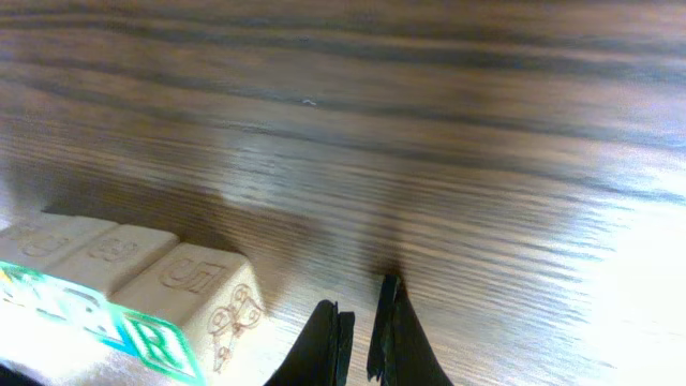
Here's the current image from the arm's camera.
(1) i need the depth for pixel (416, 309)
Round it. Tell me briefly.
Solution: The z-distance from the camera to pixel (416, 309) is 4 in.
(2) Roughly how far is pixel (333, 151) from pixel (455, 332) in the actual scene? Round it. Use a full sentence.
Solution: Measured in 3D, the distance from pixel (333, 151) to pixel (455, 332) is 2 in.
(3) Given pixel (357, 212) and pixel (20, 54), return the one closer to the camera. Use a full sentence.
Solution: From the camera's viewpoint, the closer of pixel (357, 212) and pixel (20, 54) is pixel (357, 212).
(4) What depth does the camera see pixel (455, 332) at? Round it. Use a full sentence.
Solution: The distance from the camera to pixel (455, 332) comes out to 4 in.
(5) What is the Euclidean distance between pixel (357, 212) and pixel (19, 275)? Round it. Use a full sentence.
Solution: Measured point to point, pixel (357, 212) and pixel (19, 275) are 5 in apart.
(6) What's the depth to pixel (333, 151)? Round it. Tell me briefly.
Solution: The camera is separated from pixel (333, 151) by 3 in.
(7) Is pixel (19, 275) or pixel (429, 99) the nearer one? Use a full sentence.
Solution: Of pixel (19, 275) and pixel (429, 99), nearest the camera position is pixel (429, 99).
